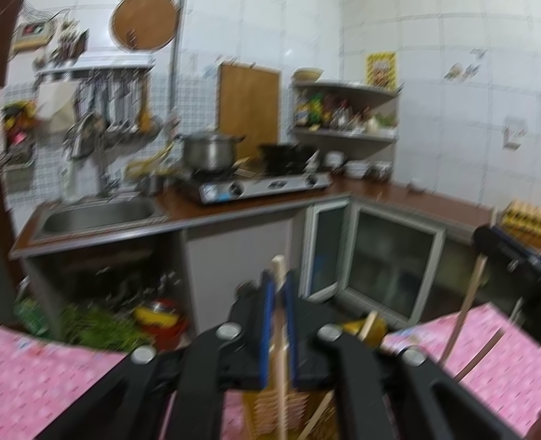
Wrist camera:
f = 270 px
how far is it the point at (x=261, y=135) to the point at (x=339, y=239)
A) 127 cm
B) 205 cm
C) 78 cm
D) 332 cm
C

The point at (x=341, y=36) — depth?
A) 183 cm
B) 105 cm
A

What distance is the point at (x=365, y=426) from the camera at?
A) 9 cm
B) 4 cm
B

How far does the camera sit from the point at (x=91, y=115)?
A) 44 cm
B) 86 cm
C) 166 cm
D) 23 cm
B

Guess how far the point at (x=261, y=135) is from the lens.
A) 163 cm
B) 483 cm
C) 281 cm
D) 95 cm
A

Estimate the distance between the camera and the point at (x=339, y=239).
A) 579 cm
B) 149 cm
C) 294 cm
B

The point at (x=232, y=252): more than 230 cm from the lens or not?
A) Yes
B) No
B

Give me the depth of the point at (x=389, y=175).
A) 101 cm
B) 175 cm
B

